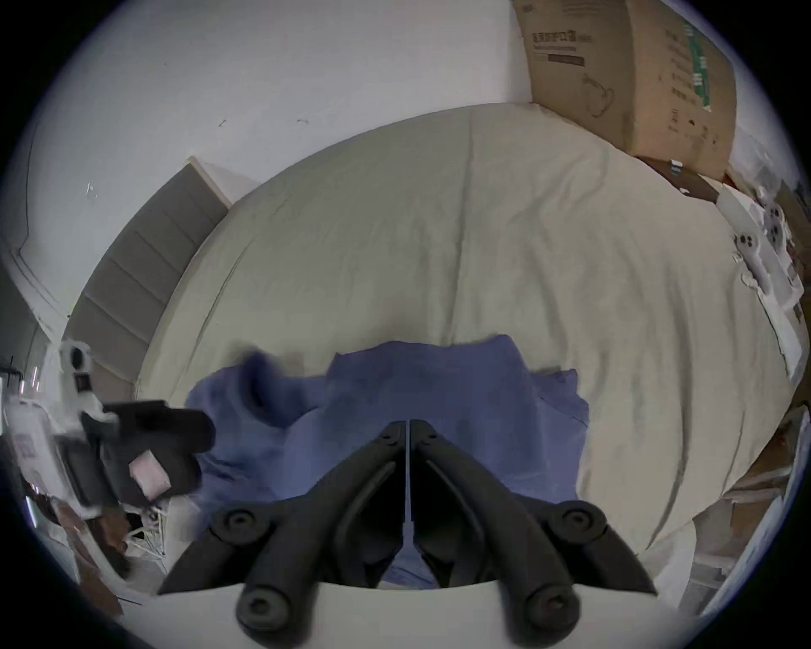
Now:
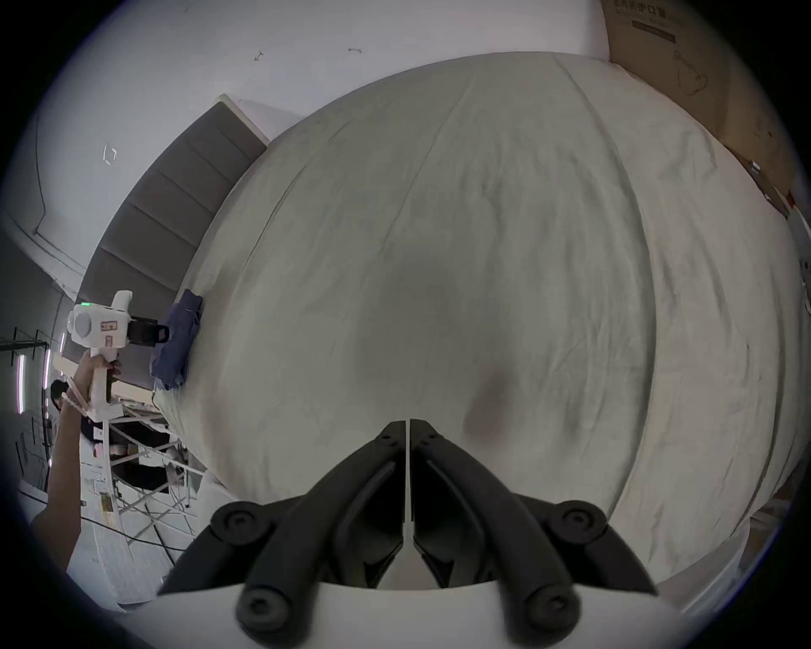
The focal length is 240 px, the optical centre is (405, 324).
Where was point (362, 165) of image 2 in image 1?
[285, 248]
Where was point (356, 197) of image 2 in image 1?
[276, 276]
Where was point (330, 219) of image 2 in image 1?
[259, 294]
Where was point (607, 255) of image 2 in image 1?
[422, 307]
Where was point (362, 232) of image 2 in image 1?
[275, 306]
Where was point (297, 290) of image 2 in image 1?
[236, 347]
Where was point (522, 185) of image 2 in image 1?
[376, 261]
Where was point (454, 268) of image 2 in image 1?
[320, 330]
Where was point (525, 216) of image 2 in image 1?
[370, 287]
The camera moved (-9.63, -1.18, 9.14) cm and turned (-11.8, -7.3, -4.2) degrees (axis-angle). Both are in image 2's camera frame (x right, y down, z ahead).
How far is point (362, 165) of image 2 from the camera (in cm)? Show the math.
Same point in image 1: (285, 248)
Lens distortion: too large to triangulate
Estimated depth ≈ 28.4 cm
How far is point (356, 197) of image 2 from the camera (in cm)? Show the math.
Same point in image 1: (276, 276)
Lens distortion: too large to triangulate
Estimated depth ≈ 25.6 cm
